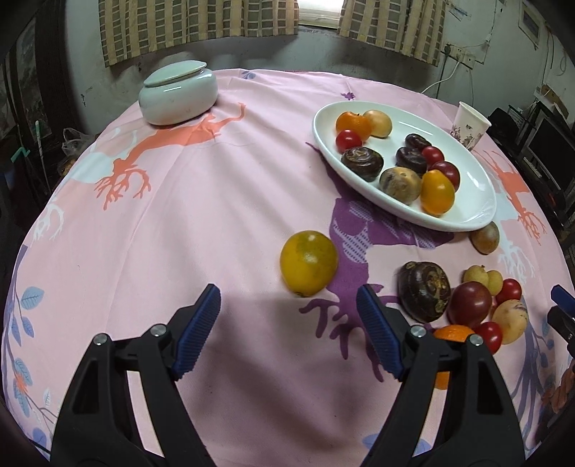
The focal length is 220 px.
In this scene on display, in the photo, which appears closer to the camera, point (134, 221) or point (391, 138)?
point (134, 221)

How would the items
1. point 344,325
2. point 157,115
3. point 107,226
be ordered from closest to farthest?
point 344,325, point 107,226, point 157,115

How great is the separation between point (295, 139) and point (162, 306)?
22.6cm

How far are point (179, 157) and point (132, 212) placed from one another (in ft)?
0.289

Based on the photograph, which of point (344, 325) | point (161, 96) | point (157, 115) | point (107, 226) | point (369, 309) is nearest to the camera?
point (369, 309)

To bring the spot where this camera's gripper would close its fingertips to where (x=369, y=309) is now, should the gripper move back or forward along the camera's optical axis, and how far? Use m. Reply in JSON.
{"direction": "back", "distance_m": 0.034}

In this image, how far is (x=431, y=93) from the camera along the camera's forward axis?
0.769 m

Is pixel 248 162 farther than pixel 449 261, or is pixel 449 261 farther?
pixel 248 162

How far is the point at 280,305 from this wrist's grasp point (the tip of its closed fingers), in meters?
0.021

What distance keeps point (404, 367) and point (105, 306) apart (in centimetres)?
19.4

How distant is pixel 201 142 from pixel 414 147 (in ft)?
0.907

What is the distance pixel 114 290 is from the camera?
0.130 meters

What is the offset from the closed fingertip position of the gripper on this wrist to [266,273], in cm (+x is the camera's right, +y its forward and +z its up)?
(-1.4, 2.4, 0.2)

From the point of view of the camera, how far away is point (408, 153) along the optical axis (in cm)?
21.7

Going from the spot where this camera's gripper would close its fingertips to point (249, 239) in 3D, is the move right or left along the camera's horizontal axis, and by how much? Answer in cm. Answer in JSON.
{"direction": "left", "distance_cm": 2.9}

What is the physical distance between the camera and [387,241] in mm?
171

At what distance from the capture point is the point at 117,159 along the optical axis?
229mm

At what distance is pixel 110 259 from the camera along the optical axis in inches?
5.71

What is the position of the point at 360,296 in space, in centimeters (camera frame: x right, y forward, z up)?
(3.9, 10.9, -3.6)

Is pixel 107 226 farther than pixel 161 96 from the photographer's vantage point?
No

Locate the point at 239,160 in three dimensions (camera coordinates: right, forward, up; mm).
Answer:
(-51, 226, 72)

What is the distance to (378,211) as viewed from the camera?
0.641 ft

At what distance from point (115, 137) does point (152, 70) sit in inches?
33.00

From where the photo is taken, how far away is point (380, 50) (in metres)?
0.679

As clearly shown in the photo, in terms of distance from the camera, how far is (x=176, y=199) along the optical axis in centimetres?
18.9

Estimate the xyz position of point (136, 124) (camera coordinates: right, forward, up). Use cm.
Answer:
(-25.8, 28.4, 17.7)

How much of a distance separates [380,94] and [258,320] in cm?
49.1
